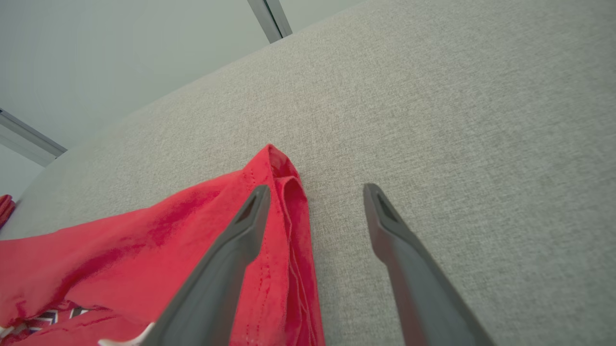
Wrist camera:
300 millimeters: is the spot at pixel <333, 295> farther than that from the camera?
no
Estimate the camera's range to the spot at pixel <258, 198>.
It's roughly 97 millimeters from the lens.
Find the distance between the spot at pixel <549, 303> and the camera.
It's 95 millimeters away.
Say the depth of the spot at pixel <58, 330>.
The camera is 176 millimeters from the spot at pixel <58, 330>.
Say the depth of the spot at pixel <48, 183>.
I'd say 395 millimeters.
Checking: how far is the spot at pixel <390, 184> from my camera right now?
148 millimeters from the camera.
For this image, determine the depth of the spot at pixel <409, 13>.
Around 254 millimeters.
